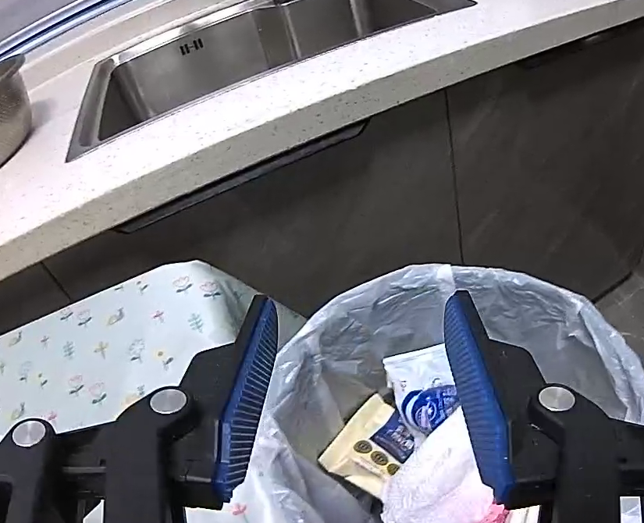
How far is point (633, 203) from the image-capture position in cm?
83.5

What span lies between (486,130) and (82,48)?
786mm

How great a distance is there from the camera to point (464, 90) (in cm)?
52.7

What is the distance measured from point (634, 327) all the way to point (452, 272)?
0.933 m

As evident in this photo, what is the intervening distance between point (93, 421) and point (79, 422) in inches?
0.59

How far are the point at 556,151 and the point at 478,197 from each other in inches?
5.88

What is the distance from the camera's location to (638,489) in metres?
0.064

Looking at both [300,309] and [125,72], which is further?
[125,72]

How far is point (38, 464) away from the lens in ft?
0.216

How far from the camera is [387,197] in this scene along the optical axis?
0.590 m

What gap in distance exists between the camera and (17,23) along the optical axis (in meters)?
0.777

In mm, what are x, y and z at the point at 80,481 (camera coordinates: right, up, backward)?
(-43, -40, -71)

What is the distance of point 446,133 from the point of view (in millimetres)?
559

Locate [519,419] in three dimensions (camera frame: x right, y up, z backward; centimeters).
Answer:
(3.3, -2.8, -7.6)

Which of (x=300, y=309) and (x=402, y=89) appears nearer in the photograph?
(x=402, y=89)

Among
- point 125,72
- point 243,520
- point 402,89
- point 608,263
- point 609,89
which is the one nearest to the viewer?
point 243,520

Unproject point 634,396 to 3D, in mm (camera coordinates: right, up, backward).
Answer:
(190, -92, -249)

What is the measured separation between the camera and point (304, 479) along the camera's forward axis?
0.294 meters

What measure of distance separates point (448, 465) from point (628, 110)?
66.4 centimetres

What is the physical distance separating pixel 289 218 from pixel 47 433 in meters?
0.492

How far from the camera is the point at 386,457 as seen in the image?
372 mm

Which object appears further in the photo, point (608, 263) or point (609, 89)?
point (608, 263)

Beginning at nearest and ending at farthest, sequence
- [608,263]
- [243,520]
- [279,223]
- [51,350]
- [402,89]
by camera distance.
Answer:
[243,520]
[51,350]
[402,89]
[279,223]
[608,263]
